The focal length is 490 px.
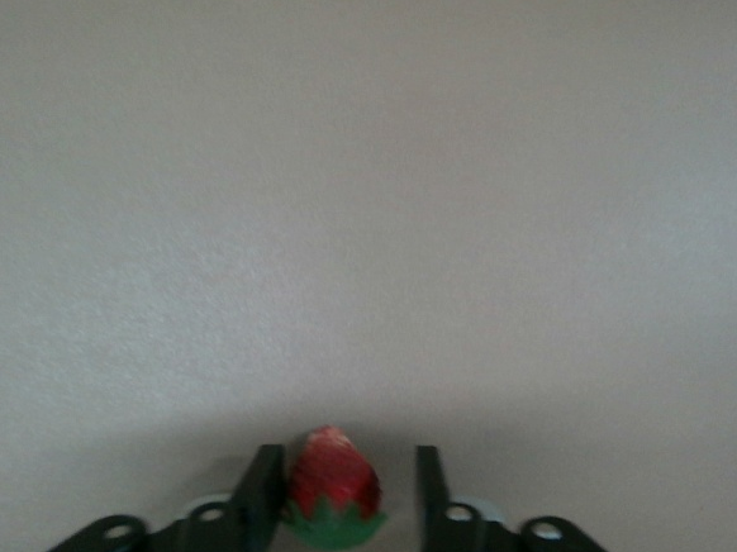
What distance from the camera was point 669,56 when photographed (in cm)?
23.4

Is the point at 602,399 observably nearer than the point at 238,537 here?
No

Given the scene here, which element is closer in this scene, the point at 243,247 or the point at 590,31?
the point at 243,247

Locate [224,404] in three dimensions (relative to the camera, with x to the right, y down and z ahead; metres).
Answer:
(-0.048, 0.043, 0.165)

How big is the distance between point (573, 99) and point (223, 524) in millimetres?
213

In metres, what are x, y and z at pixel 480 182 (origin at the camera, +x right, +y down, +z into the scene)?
(0.046, -0.038, 0.201)

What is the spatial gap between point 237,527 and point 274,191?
4.50 inches

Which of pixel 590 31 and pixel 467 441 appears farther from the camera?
pixel 590 31

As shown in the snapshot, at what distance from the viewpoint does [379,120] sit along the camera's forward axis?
0.198m

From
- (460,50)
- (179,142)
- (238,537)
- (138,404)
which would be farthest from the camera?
(460,50)

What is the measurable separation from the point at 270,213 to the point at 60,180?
0.071 meters

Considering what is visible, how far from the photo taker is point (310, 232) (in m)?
0.183

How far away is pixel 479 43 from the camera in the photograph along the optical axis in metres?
0.214

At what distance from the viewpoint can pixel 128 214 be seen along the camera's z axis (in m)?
0.172

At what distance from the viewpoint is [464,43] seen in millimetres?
213

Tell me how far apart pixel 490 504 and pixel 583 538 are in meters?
0.068

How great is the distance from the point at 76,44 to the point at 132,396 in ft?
0.421

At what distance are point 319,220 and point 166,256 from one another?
5.5cm

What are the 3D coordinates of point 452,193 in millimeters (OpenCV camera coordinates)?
(34, -33, 197)

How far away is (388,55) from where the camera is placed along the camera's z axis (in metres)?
0.205

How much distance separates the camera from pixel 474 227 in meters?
0.196

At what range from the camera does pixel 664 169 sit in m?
0.220

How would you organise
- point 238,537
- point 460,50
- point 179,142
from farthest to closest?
point 460,50 > point 179,142 > point 238,537
